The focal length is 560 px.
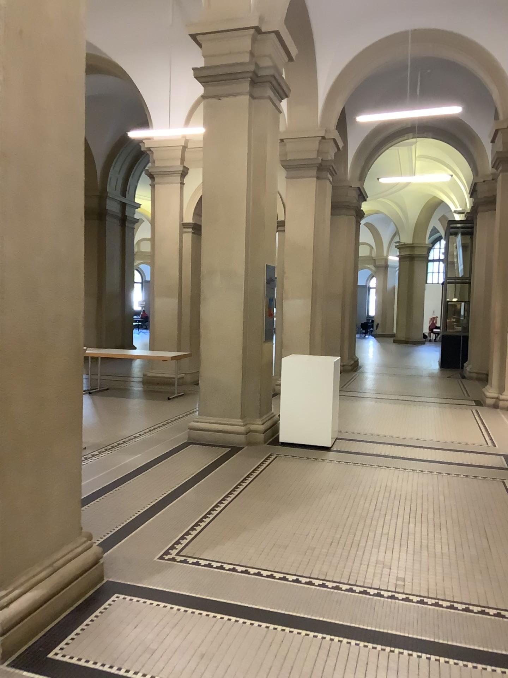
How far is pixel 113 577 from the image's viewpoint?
320 centimetres

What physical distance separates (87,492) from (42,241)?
2.44 metres

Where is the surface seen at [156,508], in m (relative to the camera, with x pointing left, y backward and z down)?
(0.72, -4.20, 1.32)

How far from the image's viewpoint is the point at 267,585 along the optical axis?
3164mm

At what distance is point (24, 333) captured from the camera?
2605mm

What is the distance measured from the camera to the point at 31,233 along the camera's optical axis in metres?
2.63

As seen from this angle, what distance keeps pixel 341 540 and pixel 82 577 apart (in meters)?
1.70

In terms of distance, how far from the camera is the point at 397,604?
2990 millimetres

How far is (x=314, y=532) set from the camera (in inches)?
153

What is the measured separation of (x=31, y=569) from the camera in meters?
2.68

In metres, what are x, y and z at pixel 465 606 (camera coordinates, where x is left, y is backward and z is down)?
(-1.13, -2.98, 1.46)

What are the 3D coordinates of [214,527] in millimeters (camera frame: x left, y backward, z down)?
(270, -3926, 1364)

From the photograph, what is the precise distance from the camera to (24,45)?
2549 mm

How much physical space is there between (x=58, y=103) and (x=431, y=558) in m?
3.39

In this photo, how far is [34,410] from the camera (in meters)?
2.70
